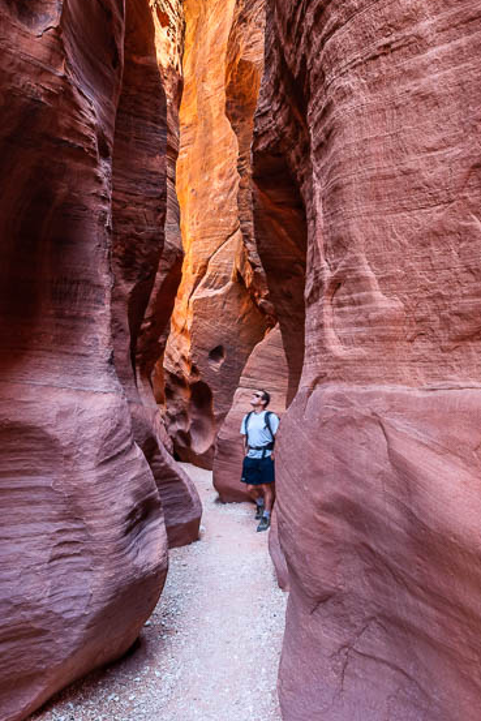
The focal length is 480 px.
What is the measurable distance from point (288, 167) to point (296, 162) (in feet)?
1.38

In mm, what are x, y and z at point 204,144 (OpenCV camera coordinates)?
(-1200, -6618, 16050)

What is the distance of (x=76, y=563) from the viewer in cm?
243

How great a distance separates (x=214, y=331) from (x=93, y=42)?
373 inches

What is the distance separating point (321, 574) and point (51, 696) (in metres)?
1.64

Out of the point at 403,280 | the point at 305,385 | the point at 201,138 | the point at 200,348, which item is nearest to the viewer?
the point at 403,280

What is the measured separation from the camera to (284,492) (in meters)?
2.39

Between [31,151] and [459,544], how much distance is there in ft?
8.65

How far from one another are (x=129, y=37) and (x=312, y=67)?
384 centimetres

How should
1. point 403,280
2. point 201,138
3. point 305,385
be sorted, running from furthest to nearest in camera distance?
point 201,138 > point 305,385 > point 403,280

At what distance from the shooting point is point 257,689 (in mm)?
2527

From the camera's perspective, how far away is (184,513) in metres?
5.54

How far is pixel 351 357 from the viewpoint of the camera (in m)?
2.13

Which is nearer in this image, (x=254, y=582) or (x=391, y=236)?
(x=391, y=236)

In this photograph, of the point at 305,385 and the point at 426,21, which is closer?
the point at 426,21

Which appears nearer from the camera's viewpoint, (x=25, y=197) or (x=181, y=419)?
(x=25, y=197)

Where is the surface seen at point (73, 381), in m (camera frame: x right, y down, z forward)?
(-1.01, 0.14, 2.82)

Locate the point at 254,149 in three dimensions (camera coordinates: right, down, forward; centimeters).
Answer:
(10, -169, 422)

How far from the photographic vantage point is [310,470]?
2.16m

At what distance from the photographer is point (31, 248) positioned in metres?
2.78

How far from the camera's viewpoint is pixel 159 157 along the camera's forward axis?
19.5 feet

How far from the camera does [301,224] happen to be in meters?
4.47

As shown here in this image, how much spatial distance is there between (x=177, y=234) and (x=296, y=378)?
4.00 meters
